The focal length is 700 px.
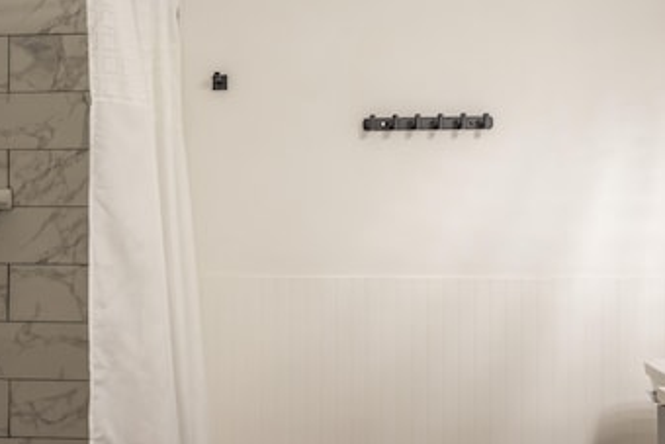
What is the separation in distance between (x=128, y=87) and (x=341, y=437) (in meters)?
1.26

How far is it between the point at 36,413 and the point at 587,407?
180 centimetres

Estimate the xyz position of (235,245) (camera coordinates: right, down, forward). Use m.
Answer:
(-0.32, 0.08, 2.27)

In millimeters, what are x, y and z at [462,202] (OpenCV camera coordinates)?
(413, -61, 2266)

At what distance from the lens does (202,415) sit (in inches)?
82.2

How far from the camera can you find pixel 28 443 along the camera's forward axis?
2295 mm

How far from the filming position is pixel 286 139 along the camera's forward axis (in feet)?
7.47

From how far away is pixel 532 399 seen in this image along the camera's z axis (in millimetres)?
2237

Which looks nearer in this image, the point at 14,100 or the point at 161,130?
the point at 161,130

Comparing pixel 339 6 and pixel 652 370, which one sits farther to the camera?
pixel 339 6

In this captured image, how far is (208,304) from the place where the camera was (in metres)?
2.26

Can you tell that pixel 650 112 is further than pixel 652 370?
Yes

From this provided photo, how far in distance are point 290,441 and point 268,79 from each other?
117 centimetres

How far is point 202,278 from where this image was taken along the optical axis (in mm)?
2264

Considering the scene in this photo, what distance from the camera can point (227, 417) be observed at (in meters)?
2.24

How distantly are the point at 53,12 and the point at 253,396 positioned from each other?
144 centimetres

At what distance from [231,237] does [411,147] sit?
0.65 m

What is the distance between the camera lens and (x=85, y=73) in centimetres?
234

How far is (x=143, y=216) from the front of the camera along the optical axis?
1728mm

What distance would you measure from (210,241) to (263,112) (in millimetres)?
453

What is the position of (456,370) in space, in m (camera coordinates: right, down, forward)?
(0.39, 0.47, 2.24)
